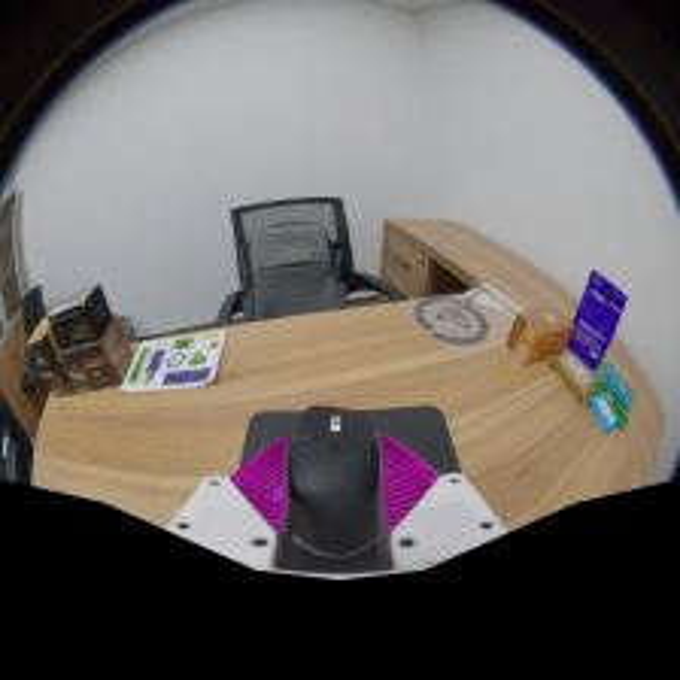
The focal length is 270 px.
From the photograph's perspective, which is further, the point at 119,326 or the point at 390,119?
the point at 390,119

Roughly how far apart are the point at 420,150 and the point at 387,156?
242 millimetres

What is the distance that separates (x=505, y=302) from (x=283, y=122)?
1.372 meters

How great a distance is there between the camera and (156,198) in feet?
3.485

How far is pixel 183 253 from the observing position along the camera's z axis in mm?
1312

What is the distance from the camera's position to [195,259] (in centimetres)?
135.9

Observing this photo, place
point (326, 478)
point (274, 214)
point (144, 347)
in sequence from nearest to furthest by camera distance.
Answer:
point (326, 478), point (144, 347), point (274, 214)

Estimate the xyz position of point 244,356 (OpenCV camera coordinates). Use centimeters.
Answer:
(-15.8, 2.9, 41.7)

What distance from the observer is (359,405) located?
347mm

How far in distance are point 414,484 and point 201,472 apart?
267mm

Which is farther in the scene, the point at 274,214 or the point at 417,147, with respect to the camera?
the point at 417,147

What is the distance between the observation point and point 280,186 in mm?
1271

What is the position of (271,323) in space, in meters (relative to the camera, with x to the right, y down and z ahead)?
(-0.131, -0.030, 0.495)

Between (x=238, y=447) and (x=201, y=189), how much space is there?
1.431 metres

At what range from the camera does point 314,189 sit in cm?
133.0

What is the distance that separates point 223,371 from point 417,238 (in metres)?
0.892

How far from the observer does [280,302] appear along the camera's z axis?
2.631ft

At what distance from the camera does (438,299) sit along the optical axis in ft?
1.906

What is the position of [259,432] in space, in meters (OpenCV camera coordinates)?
(-0.100, 0.115, 0.303)

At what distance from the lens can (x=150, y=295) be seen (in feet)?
4.496

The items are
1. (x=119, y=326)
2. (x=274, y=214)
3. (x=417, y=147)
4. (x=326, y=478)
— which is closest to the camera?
(x=326, y=478)

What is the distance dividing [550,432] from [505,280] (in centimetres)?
56.1

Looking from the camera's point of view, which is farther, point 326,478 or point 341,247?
point 341,247
